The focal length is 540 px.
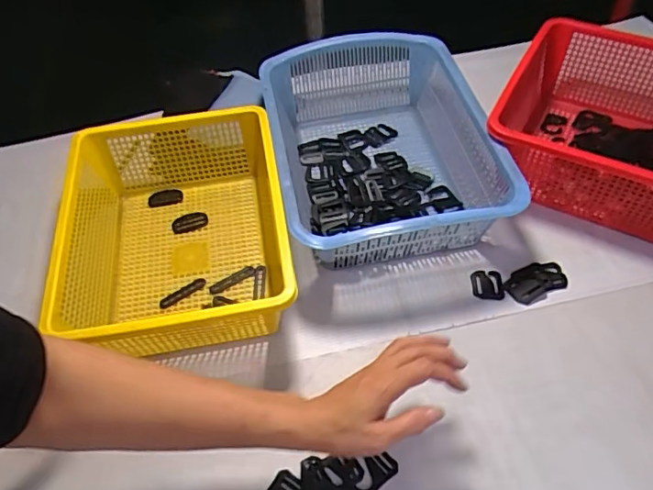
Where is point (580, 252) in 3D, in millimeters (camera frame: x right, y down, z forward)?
(309, 9, 651)

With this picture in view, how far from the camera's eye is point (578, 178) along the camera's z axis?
0.614 meters

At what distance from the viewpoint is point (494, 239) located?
65.2 centimetres

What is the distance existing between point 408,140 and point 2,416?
59.4 cm

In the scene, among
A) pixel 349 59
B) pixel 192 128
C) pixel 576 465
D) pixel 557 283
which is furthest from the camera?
pixel 349 59

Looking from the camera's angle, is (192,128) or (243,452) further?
(192,128)

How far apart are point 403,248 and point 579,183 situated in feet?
0.717

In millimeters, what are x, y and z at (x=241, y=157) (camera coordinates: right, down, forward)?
(-113, -116, 710)

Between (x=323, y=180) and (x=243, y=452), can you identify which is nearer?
(x=243, y=452)

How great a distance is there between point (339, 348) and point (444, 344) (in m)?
0.142

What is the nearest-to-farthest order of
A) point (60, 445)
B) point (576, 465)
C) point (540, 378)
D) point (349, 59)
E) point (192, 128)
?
point (60, 445)
point (576, 465)
point (540, 378)
point (192, 128)
point (349, 59)

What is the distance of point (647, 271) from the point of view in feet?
2.031

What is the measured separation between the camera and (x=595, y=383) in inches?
21.31

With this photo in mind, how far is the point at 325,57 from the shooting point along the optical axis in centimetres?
78.8

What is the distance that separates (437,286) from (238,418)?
11.60 inches

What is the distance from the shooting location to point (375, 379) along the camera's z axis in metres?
0.435

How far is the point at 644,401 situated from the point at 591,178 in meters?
0.242

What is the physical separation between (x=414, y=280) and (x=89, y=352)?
0.363 meters

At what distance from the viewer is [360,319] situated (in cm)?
59.9

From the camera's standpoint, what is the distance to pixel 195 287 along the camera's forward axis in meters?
0.627

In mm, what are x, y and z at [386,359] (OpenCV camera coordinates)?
(51, 97, 456)

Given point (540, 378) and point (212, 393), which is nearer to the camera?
point (212, 393)

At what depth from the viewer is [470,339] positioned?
571 mm
